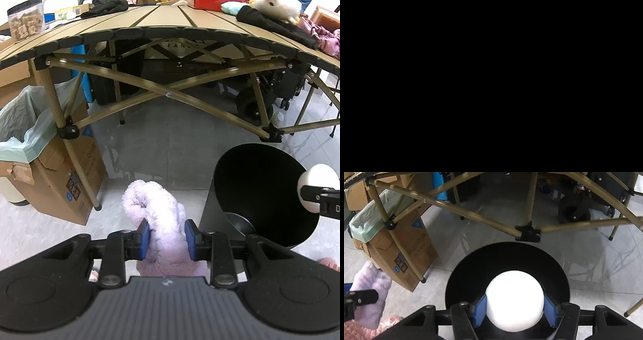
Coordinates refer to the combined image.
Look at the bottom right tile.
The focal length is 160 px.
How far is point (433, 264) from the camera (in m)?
0.632
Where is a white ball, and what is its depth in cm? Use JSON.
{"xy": [515, 301], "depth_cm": 11.9}
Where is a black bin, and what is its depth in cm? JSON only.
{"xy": [507, 258], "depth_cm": 35.4}
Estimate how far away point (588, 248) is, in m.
0.689
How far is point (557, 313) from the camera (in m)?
0.097
